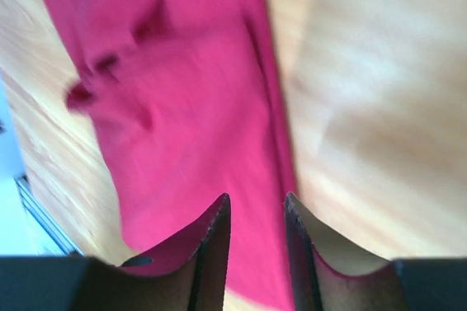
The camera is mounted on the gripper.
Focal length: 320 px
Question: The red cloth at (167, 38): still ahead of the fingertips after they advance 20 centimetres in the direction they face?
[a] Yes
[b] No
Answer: [b]

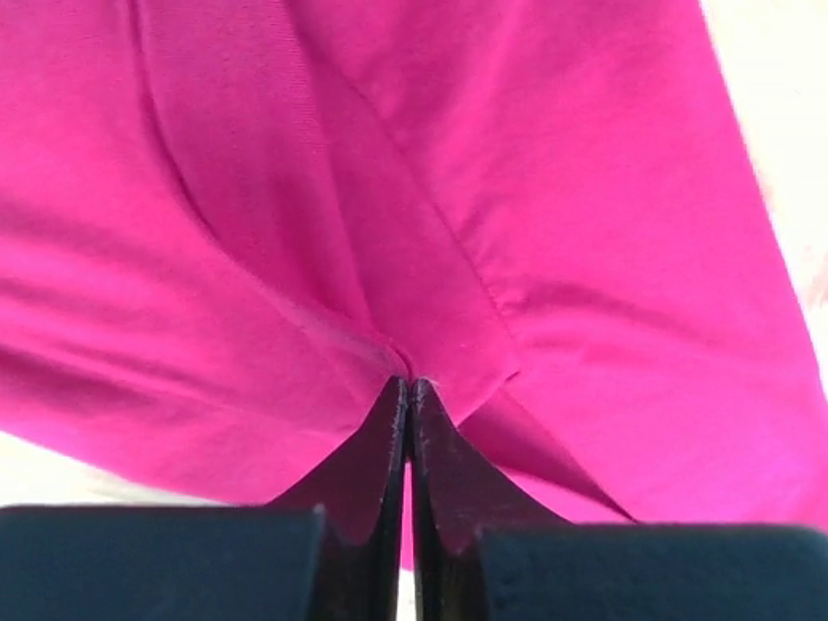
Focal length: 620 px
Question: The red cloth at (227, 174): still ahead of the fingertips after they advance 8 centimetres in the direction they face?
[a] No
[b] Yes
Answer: [a]

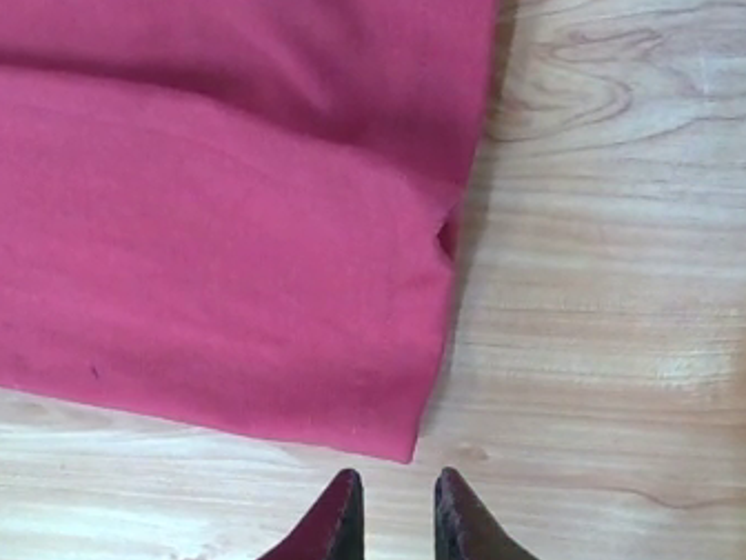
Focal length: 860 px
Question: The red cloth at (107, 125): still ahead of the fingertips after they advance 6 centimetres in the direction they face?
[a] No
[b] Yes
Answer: [b]

